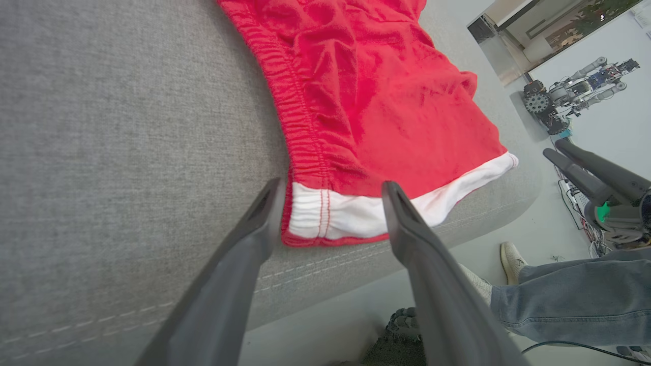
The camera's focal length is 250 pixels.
[request] Quick one: depth of the spot at (596, 135)?
[reply] I'd estimate 2466 millimetres.
[request] the depth at the spot at (400, 165)?
[reply] 171 millimetres, roughly.
[request] How distant is the spot at (110, 67) from the spot at (114, 55)?
[reply] Just about 6 millimetres.
[request] What depth would a depth sensor at the camera report for the spot at (540, 228)?
[reply] 1246 millimetres.
[request] From the camera's point of view, is the spot at (110, 67) more than 220 millimetres away? Return a boolean.
[reply] False
[request] Please tell me the depth of the spot at (114, 55) as seen from the camera.
[reply] Roughly 95 millimetres from the viewpoint.
[request] How far away from the viewer does the spot at (482, 65) sit?
[reply] It's about 449 millimetres away.
[request] In this picture, how far from the camera is the spot at (475, 210)?
[reply] Its depth is about 263 millimetres.
